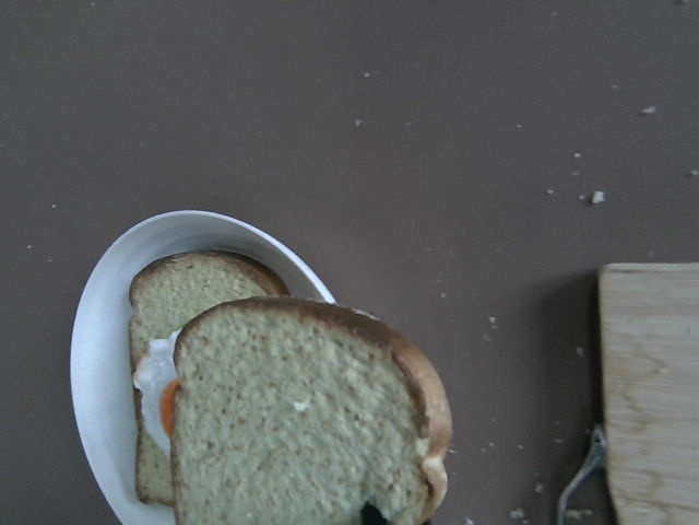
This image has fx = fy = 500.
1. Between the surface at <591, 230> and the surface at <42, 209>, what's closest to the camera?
the surface at <591, 230>
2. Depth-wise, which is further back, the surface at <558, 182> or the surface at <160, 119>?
the surface at <160, 119>
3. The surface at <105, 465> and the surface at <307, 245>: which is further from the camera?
the surface at <105, 465>
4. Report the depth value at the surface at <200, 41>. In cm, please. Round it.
29 centimetres
